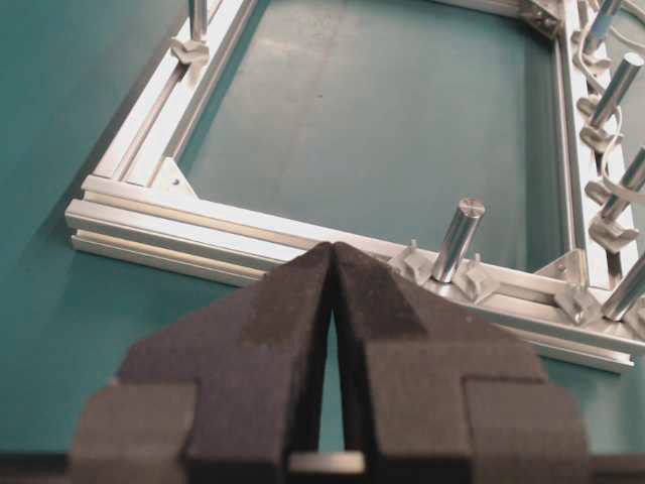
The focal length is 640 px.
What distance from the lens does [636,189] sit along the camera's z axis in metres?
0.347

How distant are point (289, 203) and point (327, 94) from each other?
112mm

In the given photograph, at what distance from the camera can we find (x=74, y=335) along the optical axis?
315mm

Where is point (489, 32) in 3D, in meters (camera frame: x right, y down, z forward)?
(0.149, -0.172, 0.536)

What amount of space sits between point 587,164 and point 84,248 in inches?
12.03

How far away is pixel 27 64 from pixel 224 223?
216 millimetres

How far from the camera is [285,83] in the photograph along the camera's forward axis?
0.462 meters

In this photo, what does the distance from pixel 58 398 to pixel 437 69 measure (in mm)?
357

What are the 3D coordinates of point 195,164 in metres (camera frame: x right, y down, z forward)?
(-0.073, -0.045, 0.399)

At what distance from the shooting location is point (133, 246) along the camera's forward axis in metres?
0.339

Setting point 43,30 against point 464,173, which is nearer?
point 464,173

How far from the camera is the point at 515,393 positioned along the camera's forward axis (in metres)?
0.071

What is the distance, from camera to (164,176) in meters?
0.365

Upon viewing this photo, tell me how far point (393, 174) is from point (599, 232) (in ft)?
0.416

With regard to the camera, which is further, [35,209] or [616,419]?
[35,209]

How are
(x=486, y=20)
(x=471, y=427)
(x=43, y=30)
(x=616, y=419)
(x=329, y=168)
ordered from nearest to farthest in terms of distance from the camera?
(x=471, y=427), (x=616, y=419), (x=329, y=168), (x=43, y=30), (x=486, y=20)

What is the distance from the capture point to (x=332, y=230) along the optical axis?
13.65 inches

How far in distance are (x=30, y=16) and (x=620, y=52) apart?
0.477 meters

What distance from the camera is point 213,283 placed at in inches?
13.52

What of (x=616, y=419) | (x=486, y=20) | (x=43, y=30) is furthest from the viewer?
(x=486, y=20)

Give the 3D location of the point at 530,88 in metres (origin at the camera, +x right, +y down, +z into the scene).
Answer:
(0.168, -0.115, 0.492)

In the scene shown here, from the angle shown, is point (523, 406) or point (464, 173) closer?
point (523, 406)

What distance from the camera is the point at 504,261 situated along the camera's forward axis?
377 millimetres
